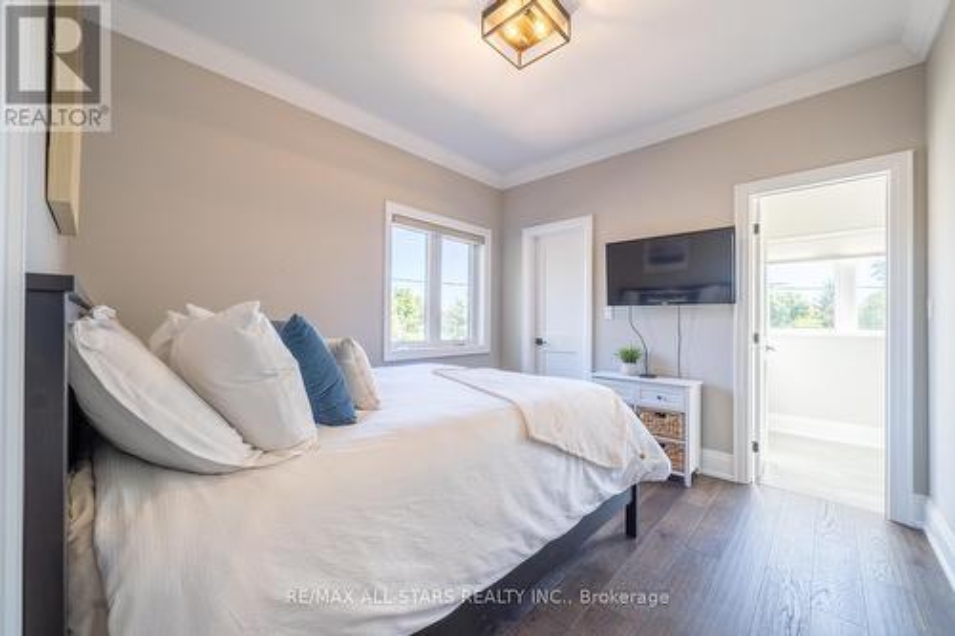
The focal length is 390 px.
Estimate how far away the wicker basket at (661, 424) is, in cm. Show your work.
Endpoints: (639, 418), (685, 425)
Actual size ≈ 34.1 cm
Size in the image = √((685 − 639)² + (425 − 418)²) = 47 px
Depth = focal length × actual size / size in the image = 390 × 34.1 / 47 = 283.0 cm
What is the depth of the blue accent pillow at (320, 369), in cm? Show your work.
Endpoints: (294, 313), (341, 426)
Actual size ≈ 42.9 cm
Size in the image = √((341 − 294)² + (426 − 313)²) = 122 px
Depth = focal length × actual size / size in the image = 390 × 42.9 / 122 = 137.1 cm
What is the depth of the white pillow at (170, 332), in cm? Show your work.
Endpoints: (201, 306), (154, 354)
Actual size ≈ 20.4 cm
Size in the image = √((201 − 154)² + (354 − 306)²) = 67 px
Depth = focal length × actual size / size in the image = 390 × 20.4 / 67 = 118.7 cm
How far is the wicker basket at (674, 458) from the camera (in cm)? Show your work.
Endpoints: (673, 441), (673, 471)
Actual size ≈ 21.8 cm
Size in the image = 471 − 441 = 30 px
Depth = focal length × actual size / size in the image = 390 × 21.8 / 30 = 283.4 cm
